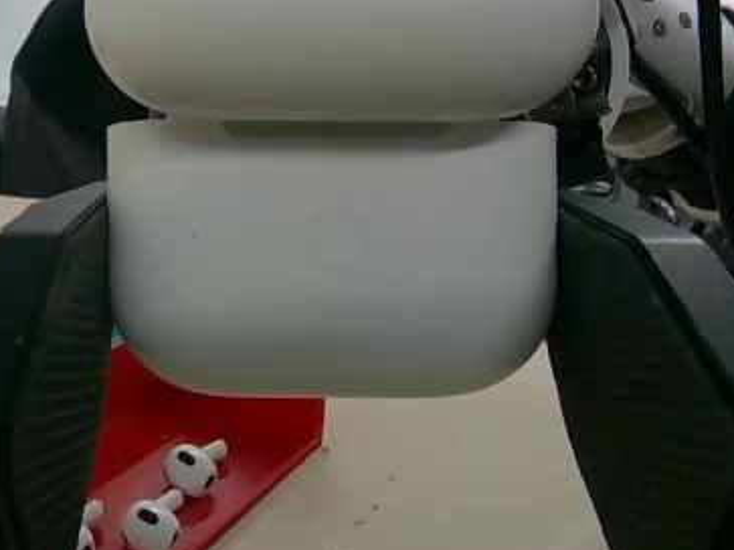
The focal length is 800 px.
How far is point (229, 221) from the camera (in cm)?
8.5
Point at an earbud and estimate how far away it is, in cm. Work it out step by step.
Location: (189, 466)
Endpoints: (193, 445), (201, 495)
Size in pixels = √((201 − 193)² + (495 − 445)²) = 51 px
True size ≈ 1.8 cm
Distance = focal length × true size / size in pixels = 800 × 1.8 / 51 = 28.2 cm
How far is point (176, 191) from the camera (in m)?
0.086
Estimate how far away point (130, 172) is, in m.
0.089
